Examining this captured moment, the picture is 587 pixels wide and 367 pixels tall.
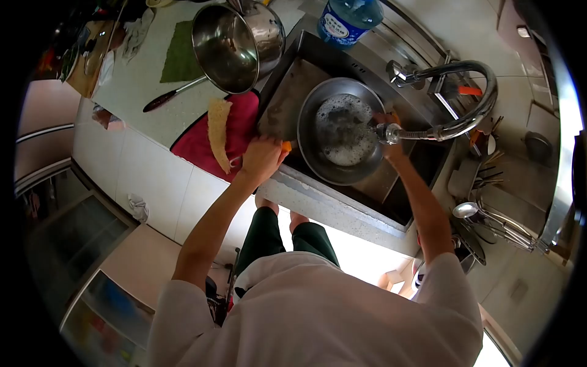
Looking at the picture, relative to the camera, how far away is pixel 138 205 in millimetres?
1177

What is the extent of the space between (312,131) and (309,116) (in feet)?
0.19

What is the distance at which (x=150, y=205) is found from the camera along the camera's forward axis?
121.3 cm

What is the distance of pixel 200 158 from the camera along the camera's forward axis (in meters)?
0.44

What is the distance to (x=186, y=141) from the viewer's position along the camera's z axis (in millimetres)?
420

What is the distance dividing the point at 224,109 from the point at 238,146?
0.10 m

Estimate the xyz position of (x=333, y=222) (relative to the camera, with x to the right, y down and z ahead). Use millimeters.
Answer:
(99, 133, 553)

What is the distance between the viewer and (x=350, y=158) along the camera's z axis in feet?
2.18

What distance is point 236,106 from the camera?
16.80 inches

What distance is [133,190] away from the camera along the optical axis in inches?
44.55

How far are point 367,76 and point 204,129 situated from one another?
49.4 centimetres

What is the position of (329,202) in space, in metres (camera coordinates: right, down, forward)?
(0.082, 0.069, 0.534)

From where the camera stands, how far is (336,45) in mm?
421

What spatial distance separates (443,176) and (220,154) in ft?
2.48

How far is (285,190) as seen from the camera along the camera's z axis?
1.671ft

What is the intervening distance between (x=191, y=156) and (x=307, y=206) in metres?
0.35

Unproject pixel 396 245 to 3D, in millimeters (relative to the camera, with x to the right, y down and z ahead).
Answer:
(363, 258, 615)
